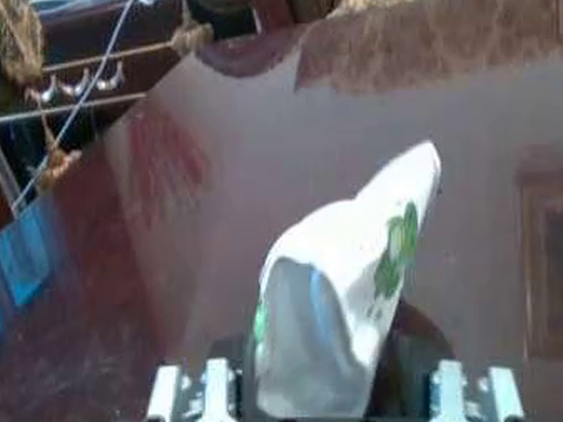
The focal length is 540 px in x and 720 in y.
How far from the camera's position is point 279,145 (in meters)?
0.409

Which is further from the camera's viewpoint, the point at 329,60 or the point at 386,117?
the point at 329,60

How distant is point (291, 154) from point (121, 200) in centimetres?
12.6

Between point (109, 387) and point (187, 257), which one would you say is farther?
point (187, 257)

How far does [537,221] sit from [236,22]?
3.383 ft

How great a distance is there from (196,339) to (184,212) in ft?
0.380

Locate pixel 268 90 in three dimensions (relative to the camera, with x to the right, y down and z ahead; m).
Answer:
(-0.013, -0.087, 0.521)

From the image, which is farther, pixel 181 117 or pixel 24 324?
pixel 181 117

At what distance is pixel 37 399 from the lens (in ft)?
0.807

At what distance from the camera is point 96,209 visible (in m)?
0.394

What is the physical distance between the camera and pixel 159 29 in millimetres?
1298

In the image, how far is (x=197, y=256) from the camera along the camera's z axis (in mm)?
311

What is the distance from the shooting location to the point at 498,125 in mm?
346

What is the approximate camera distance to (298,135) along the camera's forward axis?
0.416 metres

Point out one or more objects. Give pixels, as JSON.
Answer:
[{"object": "white wrapper scrap", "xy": [336, 301]}]

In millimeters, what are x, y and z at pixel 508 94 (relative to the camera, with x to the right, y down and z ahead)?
(162, -63, 382)

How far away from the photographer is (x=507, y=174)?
30.1 centimetres

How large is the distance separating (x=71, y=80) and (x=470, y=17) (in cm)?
119.0
